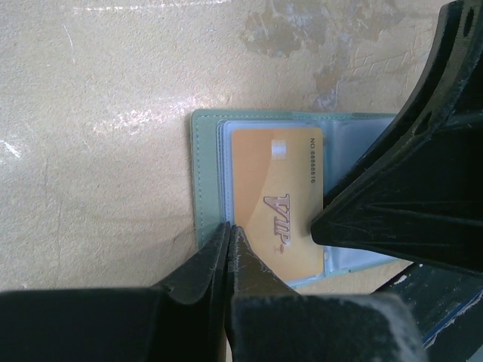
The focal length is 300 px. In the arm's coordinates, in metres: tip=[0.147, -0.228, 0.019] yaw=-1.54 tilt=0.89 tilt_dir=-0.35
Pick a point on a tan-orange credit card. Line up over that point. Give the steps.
Tan-orange credit card: at (277, 161)
Spot straight below the gripper: (224, 229)
Offset right in the image ≈ 0.025 m
Offset up in the image ≈ 0.036 m
Image right, in the arm's axes = (cos(yaw), sin(yaw)) = (cos(-1.54), sin(-1.54)) = (0.031, -1.000)
Image up, in the arm's axes = (-sin(yaw), cos(yaw)) = (1.000, 0.031)
Move = offset right × image right + offset up × image up = 0.025 × (0.031, -1.000) + 0.036 × (1.000, 0.031) = (0.037, -0.024) m
New position = tip + move = (0.147, -0.228) + (0.037, -0.024) = (0.184, -0.252) m
Distance to move = √(0.037² + (-0.024)²) = 0.044 m
Lined up already (within 0.02 m)? 0.044 ≥ 0.02, so no
